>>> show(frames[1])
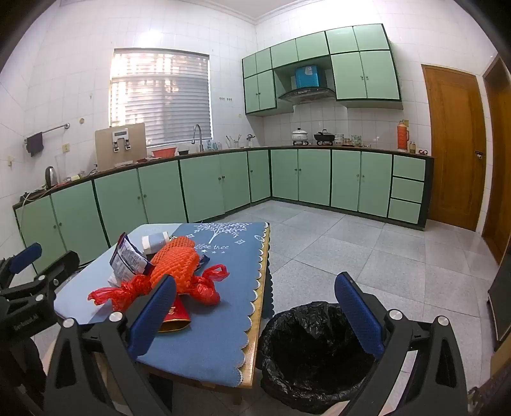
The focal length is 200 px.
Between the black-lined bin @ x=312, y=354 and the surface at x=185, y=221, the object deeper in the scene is the surface at x=185, y=221.
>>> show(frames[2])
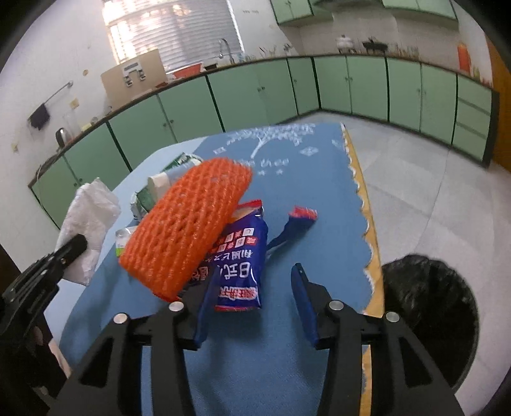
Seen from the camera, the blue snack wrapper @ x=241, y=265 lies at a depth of 0.1 m.
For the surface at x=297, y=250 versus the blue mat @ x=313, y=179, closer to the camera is the surface at x=297, y=250.
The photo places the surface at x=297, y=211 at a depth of 0.2 m.
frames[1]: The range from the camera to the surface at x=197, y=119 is 2.4 m.
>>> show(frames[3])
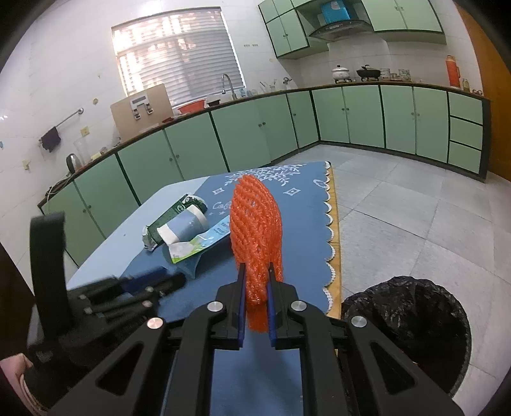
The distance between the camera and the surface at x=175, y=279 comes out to 0.2 m.
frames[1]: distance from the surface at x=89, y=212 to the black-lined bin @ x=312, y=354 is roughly 1.8 m
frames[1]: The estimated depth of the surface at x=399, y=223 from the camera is 1.7 m.
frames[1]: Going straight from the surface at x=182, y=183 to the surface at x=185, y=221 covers 0.4 m.
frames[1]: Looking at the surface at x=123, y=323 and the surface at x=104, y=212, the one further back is the surface at x=104, y=212.
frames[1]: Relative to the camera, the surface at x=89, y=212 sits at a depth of 1.2 m.
